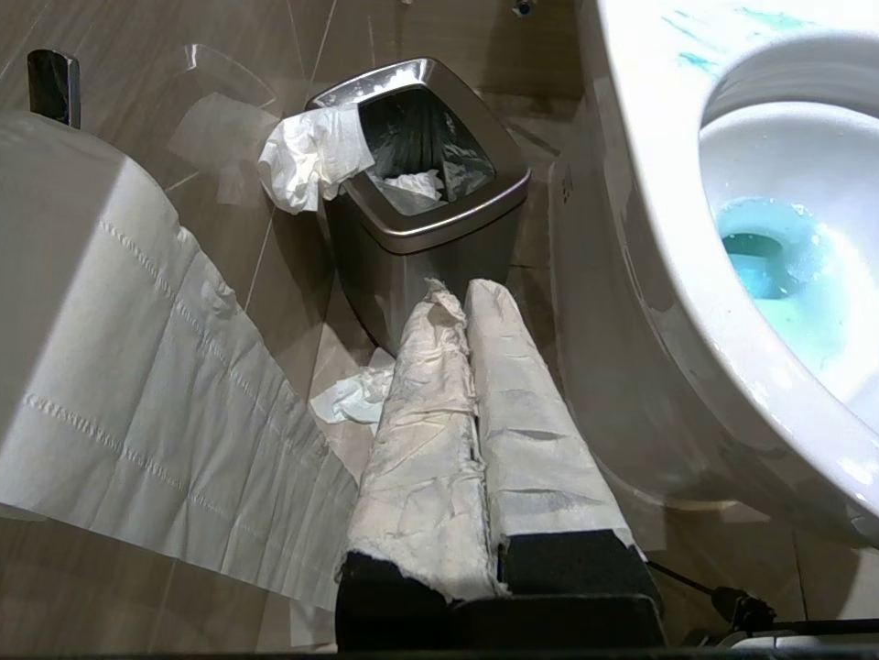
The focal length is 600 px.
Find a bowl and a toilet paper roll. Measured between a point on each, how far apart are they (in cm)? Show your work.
Bowl: pixel (642, 183), depth ~ 42.1 cm
Toilet paper roll: pixel (1, 303), depth ~ 15.5 cm
Gap across the image ~ 29.1 cm
Depth gap = 42.1 - 15.5 = 26.6 cm
Distance = sqrt(gap across the image**2 + depth gap**2) = sqrt(29.1**2 + 26.6**2) = 39.4 cm
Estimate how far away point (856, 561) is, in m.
0.679
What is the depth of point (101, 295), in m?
0.173
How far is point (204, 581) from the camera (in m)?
0.474
